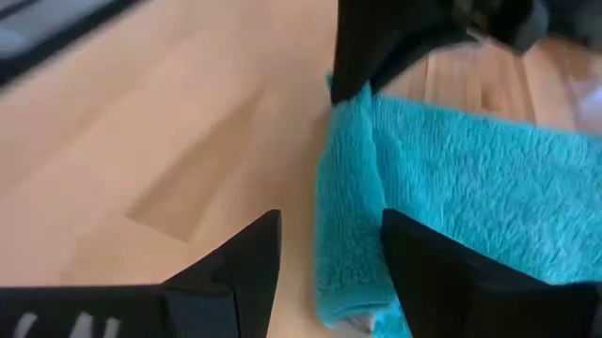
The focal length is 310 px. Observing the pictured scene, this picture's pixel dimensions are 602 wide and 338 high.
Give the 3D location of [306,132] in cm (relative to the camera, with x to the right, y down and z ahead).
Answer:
(0.1, -2.2, 18.1)

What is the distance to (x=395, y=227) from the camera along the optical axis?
3.55 inches

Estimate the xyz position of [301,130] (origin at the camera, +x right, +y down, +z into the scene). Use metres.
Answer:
(-0.002, -0.024, 0.181)

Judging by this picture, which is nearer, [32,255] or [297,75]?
[32,255]

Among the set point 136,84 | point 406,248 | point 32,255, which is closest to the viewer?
point 406,248

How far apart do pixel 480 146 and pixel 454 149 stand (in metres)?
0.017

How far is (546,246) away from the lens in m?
0.153

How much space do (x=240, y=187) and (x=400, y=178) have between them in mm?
82

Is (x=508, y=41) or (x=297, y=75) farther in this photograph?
(x=297, y=75)

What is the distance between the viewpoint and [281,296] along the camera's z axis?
0.126 metres

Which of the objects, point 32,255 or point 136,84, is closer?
point 32,255

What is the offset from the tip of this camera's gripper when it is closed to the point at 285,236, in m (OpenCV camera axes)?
(-0.019, 0.012, 0.032)

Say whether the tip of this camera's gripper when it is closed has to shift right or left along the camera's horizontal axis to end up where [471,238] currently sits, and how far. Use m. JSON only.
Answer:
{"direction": "right", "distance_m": 0.072}

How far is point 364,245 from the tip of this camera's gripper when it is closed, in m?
0.015

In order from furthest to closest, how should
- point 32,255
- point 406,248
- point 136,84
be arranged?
point 136,84, point 32,255, point 406,248

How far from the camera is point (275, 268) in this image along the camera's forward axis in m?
0.090

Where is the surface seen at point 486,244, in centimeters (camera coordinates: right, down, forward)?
(9.0, 3.7, 14.9)

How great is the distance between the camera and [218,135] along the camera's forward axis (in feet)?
0.553

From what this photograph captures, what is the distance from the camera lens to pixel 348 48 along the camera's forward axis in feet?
0.521

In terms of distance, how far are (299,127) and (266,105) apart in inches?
1.00

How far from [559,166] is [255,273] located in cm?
20.1

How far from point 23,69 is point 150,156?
3.89 inches

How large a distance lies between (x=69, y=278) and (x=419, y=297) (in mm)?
127

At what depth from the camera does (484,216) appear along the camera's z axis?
158 mm

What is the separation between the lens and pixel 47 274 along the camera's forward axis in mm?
116

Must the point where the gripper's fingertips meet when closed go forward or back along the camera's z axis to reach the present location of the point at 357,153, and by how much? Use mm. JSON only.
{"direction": "forward", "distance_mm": 29}

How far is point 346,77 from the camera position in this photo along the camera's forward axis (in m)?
0.164
